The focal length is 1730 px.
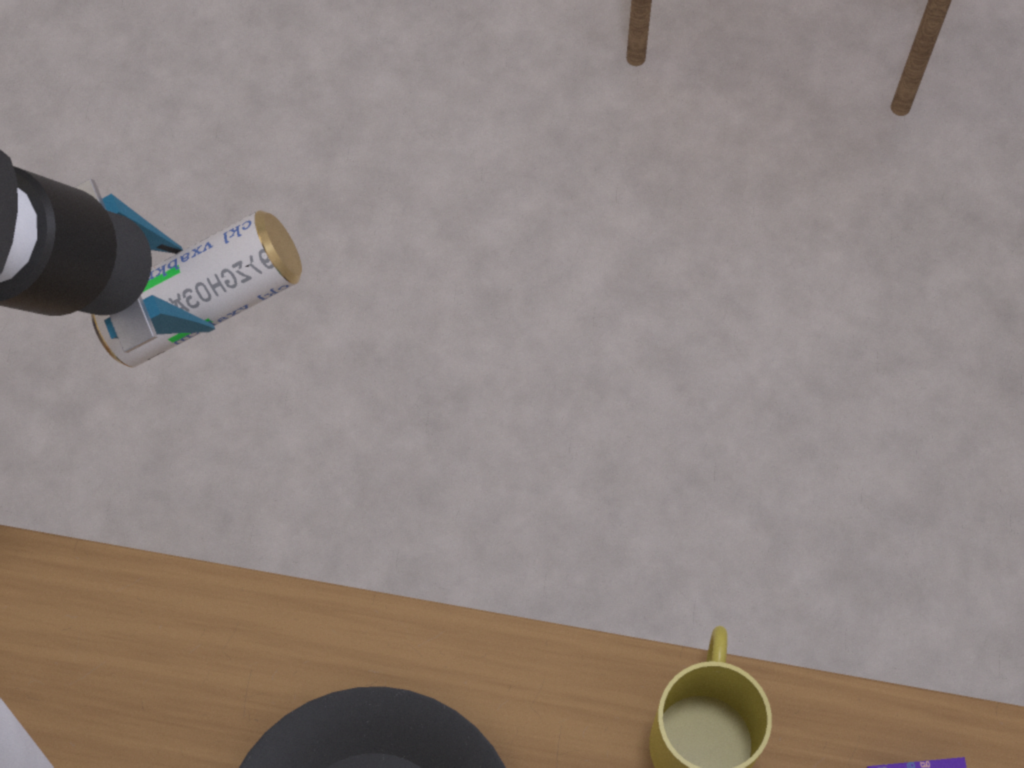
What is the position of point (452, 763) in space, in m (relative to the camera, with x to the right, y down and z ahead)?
(-0.044, 0.279, 1.275)

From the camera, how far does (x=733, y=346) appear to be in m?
2.306

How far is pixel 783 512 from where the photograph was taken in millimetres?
2216

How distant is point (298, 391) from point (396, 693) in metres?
1.043

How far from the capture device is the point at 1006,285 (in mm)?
2336

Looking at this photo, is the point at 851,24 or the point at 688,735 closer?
the point at 688,735

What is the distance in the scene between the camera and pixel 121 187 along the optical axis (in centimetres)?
240.9

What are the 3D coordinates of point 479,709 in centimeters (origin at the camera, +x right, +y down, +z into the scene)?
(-2.4, 24.4, 130.1)

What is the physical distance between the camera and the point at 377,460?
224.9cm

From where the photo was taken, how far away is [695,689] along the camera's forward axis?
1.276 meters

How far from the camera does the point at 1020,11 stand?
2503 millimetres

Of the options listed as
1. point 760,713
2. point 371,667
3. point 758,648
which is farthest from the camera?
point 758,648

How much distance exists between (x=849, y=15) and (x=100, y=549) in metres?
1.555

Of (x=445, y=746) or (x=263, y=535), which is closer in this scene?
(x=445, y=746)

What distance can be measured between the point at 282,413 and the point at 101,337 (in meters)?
1.155

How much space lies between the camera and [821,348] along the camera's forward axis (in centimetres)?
230.3

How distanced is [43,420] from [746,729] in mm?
1282
